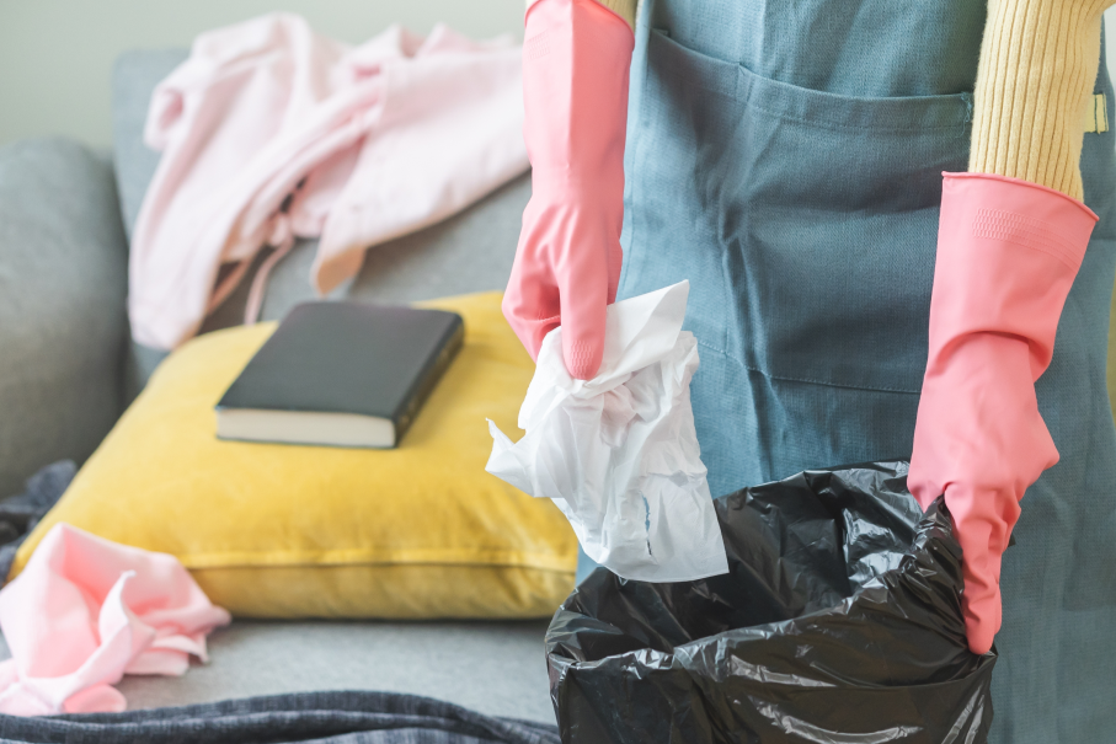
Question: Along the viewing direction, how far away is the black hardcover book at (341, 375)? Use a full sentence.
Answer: The black hardcover book at (341, 375) lies at roughly 112.0 centimetres from the camera.

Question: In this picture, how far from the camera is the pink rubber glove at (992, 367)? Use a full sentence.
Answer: In camera coordinates, the pink rubber glove at (992, 367) has a depth of 73.4 centimetres.

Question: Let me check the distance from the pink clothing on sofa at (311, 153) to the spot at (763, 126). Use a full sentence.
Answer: As the crow flies, the pink clothing on sofa at (311, 153) to the spot at (763, 126) is 68.6 centimetres.

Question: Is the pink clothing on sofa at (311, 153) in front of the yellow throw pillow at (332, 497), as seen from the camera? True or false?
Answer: False

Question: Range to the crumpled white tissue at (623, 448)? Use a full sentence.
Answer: The estimated depth of the crumpled white tissue at (623, 448) from the camera is 74.7 centimetres.

